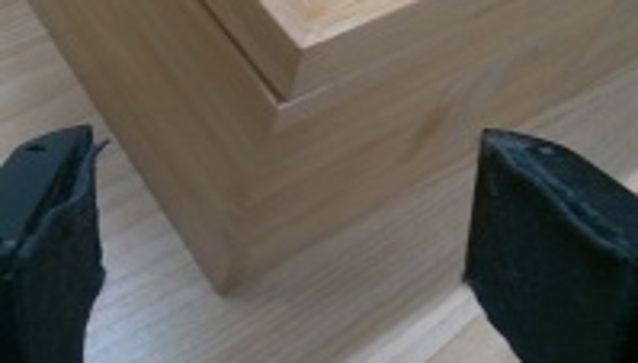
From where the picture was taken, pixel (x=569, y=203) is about 8.8 cm away.
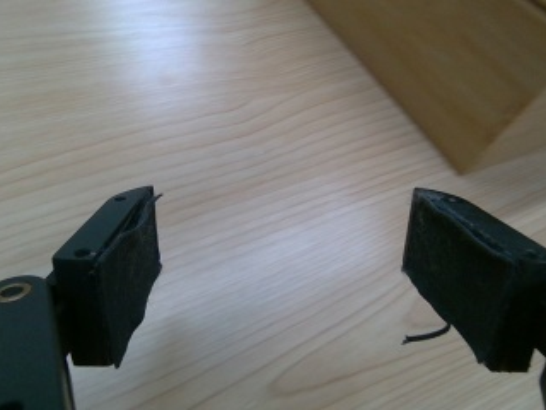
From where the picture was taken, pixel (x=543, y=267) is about 6.9 cm away.
